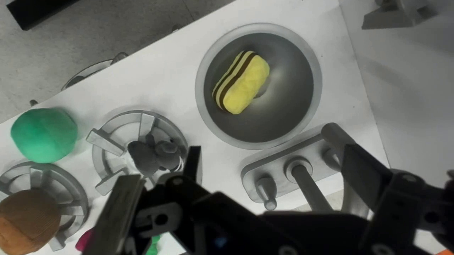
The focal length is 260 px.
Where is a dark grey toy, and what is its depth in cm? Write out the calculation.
Position in the image: (152, 157)
Opposite edges: (135, 165), (176, 144)
Size in the image = sqrt((176 - 135)**2 + (165 - 144)**2) = 46 px
Actual size ~ 5.6 cm
Depth = focal length * actual size / size in the image = 260 * 5.6 / 46 = 31.7 cm
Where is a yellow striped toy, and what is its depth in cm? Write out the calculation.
Position in the image: (244, 83)
Opposite edges: (221, 109), (260, 56)
Size in the image = sqrt((260 - 221)**2 + (109 - 56)**2) = 66 px
Actual size ~ 8.7 cm
Depth = focal length * actual size / size in the image = 260 * 8.7 / 66 = 34.3 cm
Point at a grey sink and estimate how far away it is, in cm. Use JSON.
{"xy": [313, 83], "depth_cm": 35.1}
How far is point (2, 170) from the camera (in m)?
0.350
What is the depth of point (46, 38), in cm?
78.1
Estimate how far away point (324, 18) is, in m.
0.330
